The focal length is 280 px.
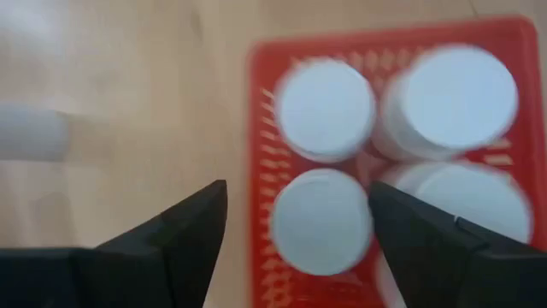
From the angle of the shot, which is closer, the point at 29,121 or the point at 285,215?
the point at 285,215

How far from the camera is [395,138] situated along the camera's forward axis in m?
0.104

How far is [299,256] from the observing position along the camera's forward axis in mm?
90

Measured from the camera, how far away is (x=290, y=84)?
3.88 inches

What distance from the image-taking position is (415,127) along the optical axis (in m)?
0.090

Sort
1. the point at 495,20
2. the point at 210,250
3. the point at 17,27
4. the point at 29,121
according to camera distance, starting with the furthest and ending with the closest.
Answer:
the point at 17,27 → the point at 29,121 → the point at 495,20 → the point at 210,250

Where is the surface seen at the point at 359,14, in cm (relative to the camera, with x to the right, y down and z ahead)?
(5.2, -8.7, 17.0)

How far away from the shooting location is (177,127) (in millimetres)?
189

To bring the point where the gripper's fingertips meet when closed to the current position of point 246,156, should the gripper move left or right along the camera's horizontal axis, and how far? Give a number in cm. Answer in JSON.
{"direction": "left", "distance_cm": 2.8}

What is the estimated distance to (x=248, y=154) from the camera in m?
0.178

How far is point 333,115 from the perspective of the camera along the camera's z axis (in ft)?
0.311

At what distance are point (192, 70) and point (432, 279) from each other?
178 millimetres

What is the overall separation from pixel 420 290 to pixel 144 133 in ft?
0.604

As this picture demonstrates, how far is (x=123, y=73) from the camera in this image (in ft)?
0.658

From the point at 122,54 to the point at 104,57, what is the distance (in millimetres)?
15

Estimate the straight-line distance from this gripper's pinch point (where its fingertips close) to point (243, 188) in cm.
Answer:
7.5

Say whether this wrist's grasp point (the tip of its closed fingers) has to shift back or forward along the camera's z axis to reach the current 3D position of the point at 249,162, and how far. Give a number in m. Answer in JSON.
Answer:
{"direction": "forward", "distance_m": 0.068}

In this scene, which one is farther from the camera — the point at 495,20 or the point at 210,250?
the point at 495,20

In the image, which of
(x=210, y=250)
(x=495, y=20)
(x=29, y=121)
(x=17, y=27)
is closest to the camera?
(x=210, y=250)

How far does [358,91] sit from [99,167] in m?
0.190

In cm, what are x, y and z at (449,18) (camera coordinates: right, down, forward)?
(10.1, -7.9, 15.9)

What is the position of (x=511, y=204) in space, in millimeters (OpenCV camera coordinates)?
(78, 16, 90)

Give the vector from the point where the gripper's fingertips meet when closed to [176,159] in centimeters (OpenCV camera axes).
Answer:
(-7.7, -1.5, 7.9)

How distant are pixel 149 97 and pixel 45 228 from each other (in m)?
0.128

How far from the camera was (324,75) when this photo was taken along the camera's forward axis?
0.318 feet

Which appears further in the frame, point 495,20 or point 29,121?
point 29,121

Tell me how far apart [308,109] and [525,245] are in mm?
67
